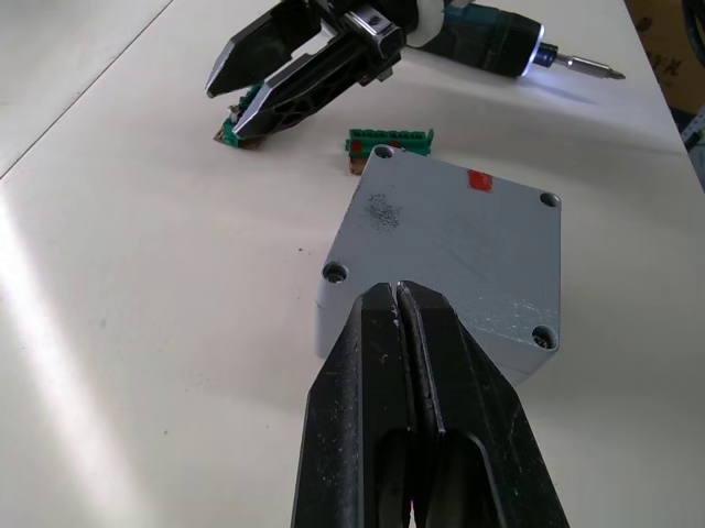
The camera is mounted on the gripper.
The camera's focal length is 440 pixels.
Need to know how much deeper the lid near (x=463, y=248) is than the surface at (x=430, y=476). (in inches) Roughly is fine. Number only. 4
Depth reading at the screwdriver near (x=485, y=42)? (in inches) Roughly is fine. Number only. 12
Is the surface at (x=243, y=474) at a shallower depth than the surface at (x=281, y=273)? yes
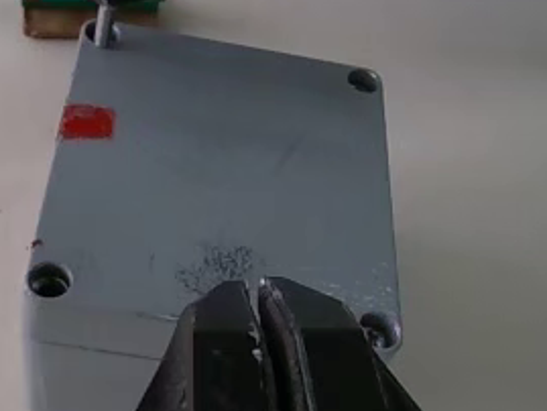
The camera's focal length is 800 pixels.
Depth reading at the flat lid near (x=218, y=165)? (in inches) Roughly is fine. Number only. 7
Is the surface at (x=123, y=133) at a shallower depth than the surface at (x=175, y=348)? no
